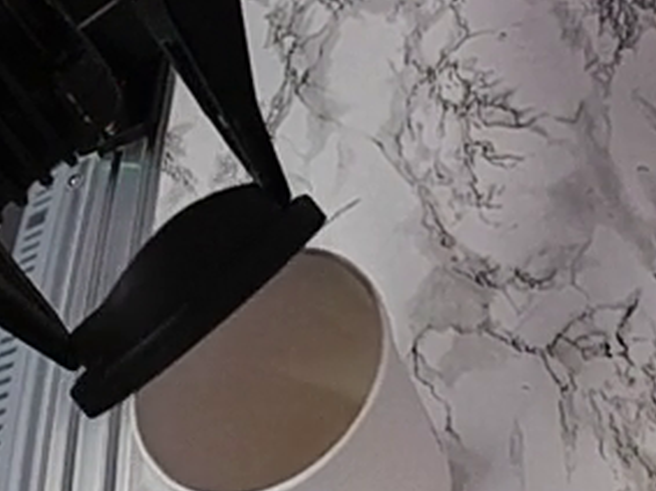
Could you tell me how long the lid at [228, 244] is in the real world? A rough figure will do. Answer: 72 mm
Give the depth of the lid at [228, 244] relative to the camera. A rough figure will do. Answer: 192 mm
